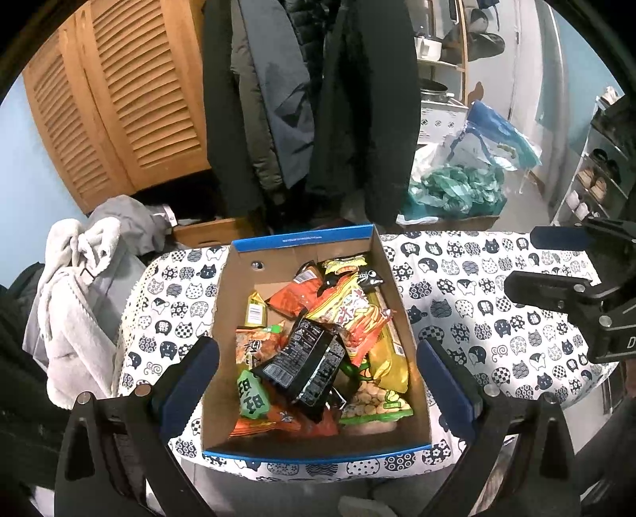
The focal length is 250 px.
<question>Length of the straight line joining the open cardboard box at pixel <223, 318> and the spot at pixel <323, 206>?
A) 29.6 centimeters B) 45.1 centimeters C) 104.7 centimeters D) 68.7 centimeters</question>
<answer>D</answer>
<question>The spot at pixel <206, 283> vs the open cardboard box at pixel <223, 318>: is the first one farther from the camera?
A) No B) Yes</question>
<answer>B</answer>
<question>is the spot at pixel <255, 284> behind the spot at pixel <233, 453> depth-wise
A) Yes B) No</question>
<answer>A</answer>
